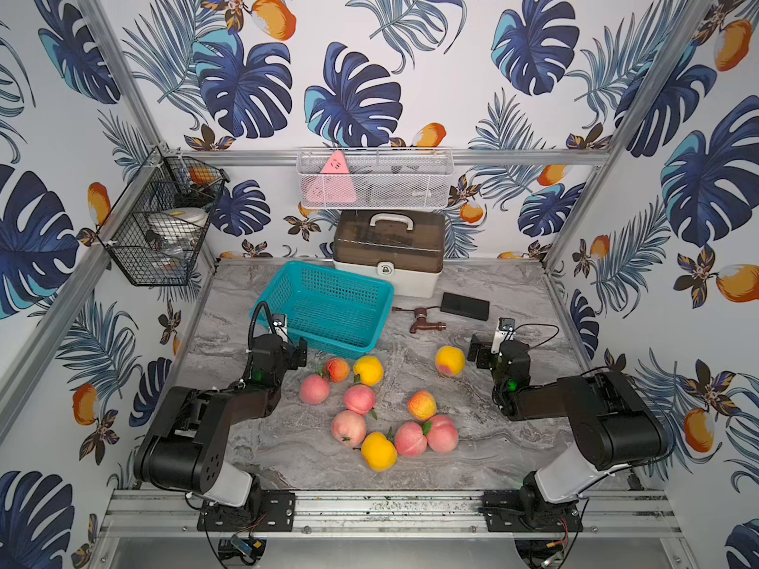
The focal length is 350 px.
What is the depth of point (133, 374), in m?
0.861
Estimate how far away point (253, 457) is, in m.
0.833
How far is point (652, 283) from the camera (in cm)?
82.9
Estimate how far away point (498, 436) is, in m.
0.866
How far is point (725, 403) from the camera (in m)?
0.644
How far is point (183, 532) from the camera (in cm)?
74.0
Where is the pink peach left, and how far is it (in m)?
(348, 427), 0.806 m
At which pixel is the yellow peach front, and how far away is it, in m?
(377, 451), 0.788 m
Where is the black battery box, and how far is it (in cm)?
(456, 304), 110.7 cm
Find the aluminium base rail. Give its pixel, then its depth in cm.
(133, 511), 77.2 cm
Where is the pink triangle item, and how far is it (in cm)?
(334, 184), 91.8 cm
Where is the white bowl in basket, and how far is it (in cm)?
(182, 225), 81.5 cm
